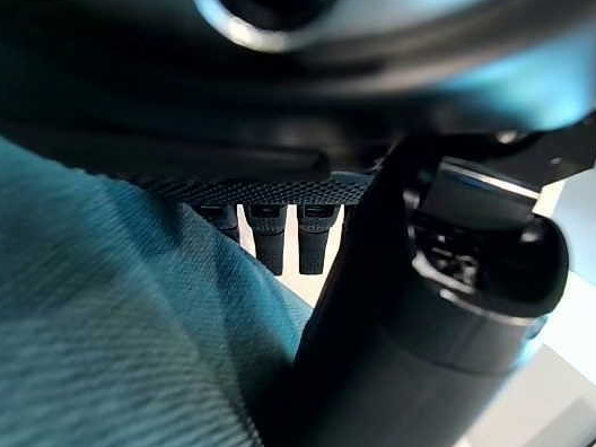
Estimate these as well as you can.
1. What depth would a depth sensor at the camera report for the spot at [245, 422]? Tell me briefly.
3 inches, roughly.
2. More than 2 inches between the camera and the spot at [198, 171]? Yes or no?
yes
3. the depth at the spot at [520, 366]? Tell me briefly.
Maybe 2 inches.
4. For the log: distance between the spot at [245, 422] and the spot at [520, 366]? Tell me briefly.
About 2 inches, straight-line.
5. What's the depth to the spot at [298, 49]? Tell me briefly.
It's roughly 2 inches from the lens.
